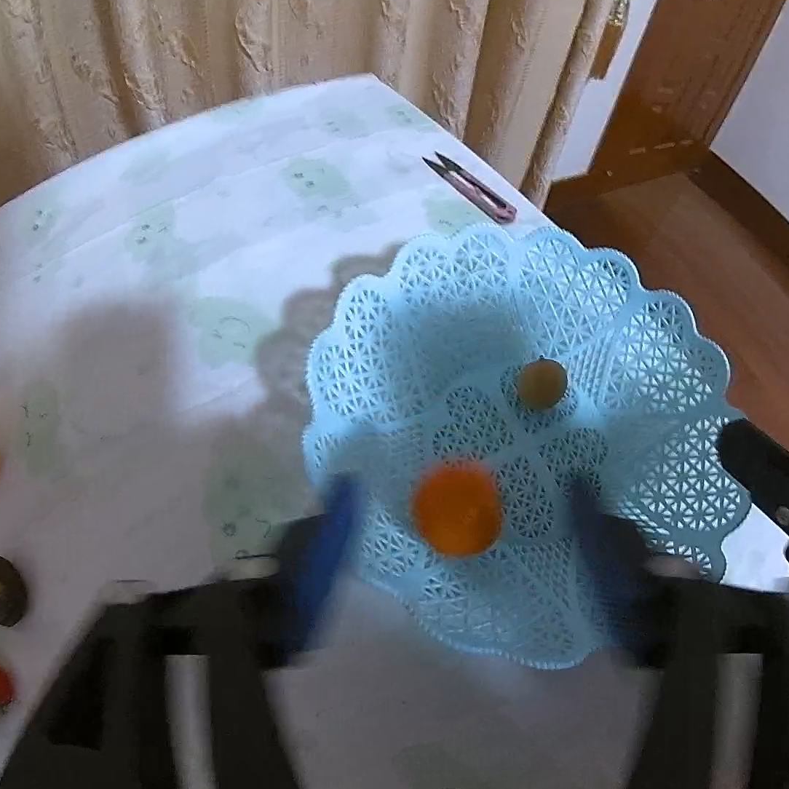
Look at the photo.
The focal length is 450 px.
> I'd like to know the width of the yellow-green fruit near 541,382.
2.7 centimetres
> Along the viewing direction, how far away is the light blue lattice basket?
24.6 centimetres
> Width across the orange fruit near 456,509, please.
3.6 centimetres
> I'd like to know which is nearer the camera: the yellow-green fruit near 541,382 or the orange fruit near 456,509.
The orange fruit
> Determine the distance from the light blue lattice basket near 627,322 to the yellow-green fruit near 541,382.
6.7 centimetres
